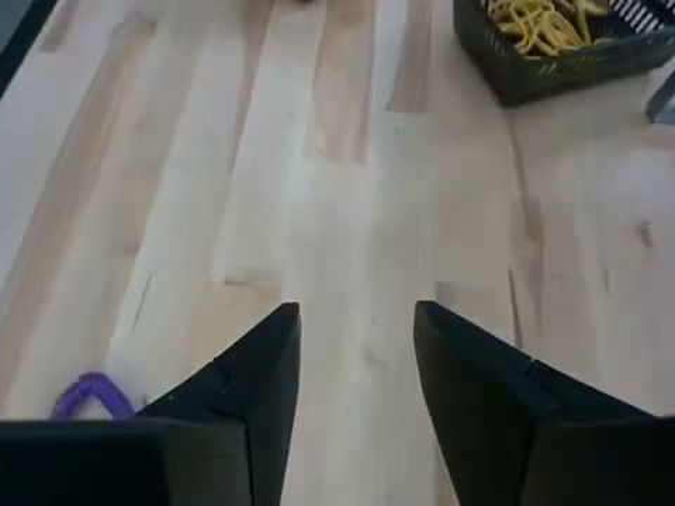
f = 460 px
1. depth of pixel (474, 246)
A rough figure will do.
It's about 0.28 m away.
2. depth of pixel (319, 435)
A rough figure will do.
It's about 0.23 m away.
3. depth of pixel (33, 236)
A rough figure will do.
It's about 0.28 m away.
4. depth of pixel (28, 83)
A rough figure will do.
It's about 0.34 m away.
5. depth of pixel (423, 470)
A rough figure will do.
It's about 0.22 m away.
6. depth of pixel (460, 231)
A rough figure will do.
It's about 0.28 m away.
